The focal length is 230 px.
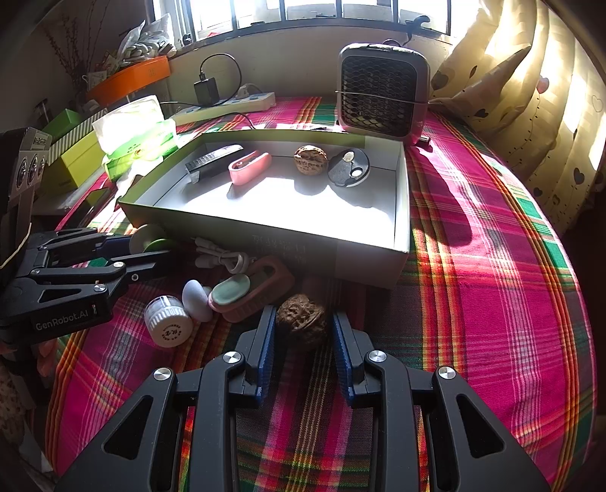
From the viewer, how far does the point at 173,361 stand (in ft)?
0.375

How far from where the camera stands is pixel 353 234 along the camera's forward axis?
0.163m

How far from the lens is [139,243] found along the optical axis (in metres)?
0.148

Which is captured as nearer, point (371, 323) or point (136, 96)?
point (371, 323)

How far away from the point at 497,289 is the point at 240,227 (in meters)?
0.183

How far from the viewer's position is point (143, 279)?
0.120 m

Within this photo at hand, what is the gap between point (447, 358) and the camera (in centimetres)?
10.3

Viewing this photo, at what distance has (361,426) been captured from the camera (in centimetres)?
8.8

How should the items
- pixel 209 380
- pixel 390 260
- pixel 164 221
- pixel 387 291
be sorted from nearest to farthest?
pixel 209 380 < pixel 390 260 < pixel 387 291 < pixel 164 221

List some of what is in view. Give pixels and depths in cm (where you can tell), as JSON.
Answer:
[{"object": "white cable", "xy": [224, 259]}, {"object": "brown walnut", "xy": [303, 322], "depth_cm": 10.6}, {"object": "white jar", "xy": [169, 322], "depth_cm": 10.6}, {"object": "pink case", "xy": [261, 291], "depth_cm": 12.2}]

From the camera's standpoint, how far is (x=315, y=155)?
0.201m

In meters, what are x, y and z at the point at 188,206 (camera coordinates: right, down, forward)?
(-0.109, -0.046, 0.204)

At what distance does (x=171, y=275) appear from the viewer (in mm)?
156

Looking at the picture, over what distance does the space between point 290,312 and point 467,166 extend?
0.961 feet

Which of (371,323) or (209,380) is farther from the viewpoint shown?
(371,323)

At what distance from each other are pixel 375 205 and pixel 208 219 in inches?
5.06

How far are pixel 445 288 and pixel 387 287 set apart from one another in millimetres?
44

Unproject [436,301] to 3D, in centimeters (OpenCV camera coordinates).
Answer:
(8.5, 3.0, 12.7)
